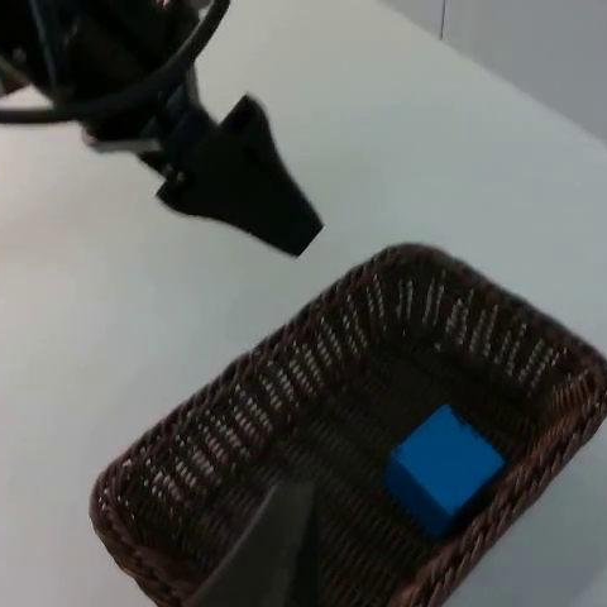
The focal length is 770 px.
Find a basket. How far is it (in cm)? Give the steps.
Pixel: (199, 430)
Edges: (263, 340), (460, 583)
Size in pixels = √((460 − 263)² + (583 − 340)²) = 313 px
Physical size ≈ 19.5 cm
Depth = focal length × physical size ÷ size in pixels = 770 × 19.5 ÷ 313 = 48.0 cm
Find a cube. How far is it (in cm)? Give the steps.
Pixel: (447, 464)
Edges: (405, 505), (474, 430)
Size in pixels = √((474 − 405)² + (505 − 430)²) = 102 px
Physical size ≈ 6.3 cm
Depth = focal length × physical size ÷ size in pixels = 770 × 6.3 ÷ 102 = 47.6 cm
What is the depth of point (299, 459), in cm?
51.5
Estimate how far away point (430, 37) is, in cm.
83.8
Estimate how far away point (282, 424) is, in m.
0.525
